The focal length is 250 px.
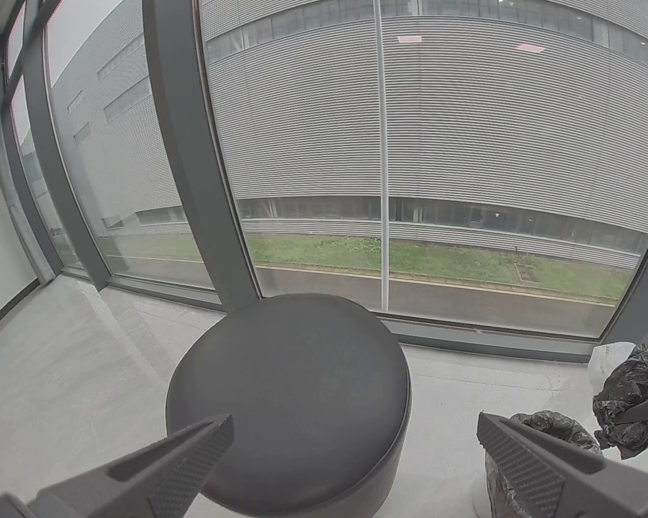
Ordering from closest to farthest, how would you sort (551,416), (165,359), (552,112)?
(551,416) → (552,112) → (165,359)

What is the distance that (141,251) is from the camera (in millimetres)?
1304

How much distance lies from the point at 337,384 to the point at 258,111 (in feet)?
2.53

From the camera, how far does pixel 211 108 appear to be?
0.74 m

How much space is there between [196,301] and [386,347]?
1.12m

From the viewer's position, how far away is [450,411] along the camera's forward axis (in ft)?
1.89

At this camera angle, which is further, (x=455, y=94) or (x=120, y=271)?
(x=120, y=271)

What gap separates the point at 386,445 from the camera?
0.19 m

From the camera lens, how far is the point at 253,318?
0.37 metres

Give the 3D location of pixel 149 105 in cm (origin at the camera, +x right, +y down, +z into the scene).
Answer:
(-69.0, -61.2, 82.6)

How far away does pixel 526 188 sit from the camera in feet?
1.74

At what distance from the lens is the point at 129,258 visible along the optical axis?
1.41 metres

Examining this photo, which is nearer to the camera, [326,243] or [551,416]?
[551,416]

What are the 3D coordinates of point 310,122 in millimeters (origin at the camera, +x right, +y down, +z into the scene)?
(-43, -382, 678)

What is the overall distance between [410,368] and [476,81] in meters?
0.82

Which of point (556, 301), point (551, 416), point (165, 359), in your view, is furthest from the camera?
point (165, 359)

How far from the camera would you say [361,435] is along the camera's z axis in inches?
7.86

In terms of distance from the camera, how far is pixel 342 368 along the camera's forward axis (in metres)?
0.27

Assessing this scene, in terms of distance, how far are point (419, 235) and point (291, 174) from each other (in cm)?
42.5

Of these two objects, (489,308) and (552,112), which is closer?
(552,112)

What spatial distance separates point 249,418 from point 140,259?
60.33 inches

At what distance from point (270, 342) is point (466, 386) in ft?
2.13

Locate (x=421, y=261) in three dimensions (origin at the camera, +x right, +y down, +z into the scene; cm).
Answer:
(30.0, 0.5, 74.9)
